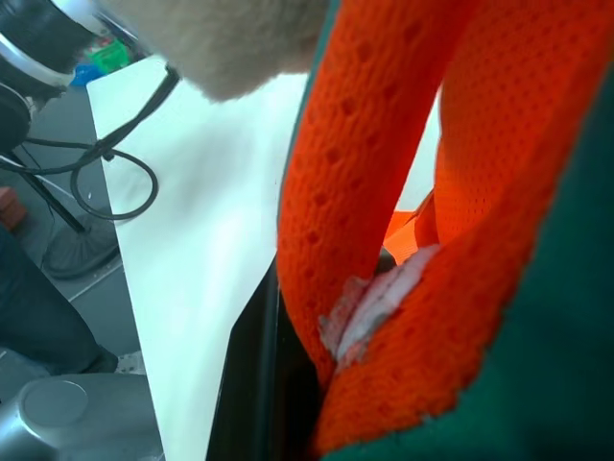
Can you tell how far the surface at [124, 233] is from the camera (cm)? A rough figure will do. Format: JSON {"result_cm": 34}
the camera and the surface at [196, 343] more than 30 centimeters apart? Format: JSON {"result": false}
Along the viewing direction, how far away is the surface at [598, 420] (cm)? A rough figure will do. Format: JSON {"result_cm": 5}
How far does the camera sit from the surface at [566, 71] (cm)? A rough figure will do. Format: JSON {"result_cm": 6}
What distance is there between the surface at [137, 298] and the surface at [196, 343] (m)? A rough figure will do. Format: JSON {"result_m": 0.07}
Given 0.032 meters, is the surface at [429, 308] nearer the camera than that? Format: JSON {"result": false}
